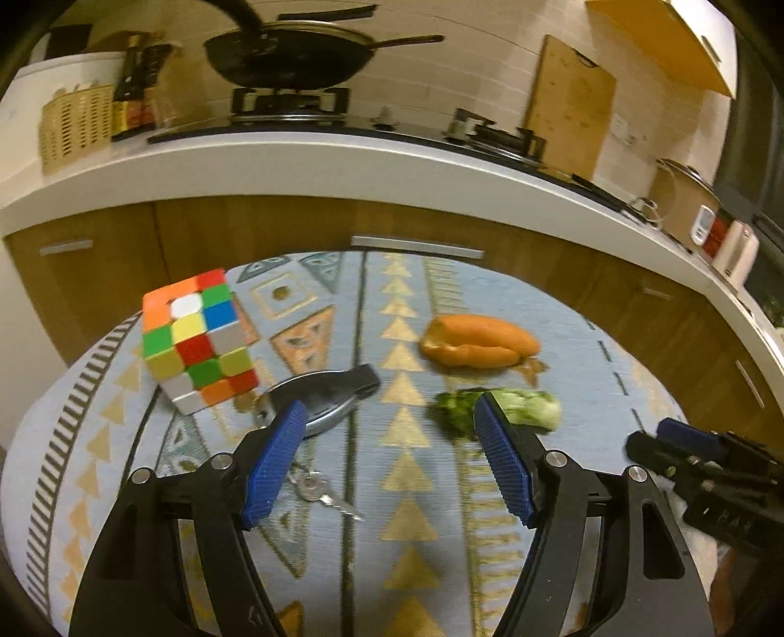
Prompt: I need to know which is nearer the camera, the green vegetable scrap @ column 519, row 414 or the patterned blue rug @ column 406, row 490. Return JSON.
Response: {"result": "patterned blue rug"}

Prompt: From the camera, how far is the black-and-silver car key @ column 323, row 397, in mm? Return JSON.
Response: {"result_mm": 158}

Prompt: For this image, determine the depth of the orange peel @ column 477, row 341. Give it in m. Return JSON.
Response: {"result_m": 0.193}

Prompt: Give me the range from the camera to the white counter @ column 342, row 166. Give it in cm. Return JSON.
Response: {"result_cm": 23.5}

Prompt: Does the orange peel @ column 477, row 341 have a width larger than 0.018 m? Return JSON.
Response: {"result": true}

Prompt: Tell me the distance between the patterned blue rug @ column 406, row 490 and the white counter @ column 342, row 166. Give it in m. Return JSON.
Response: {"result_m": 0.248}

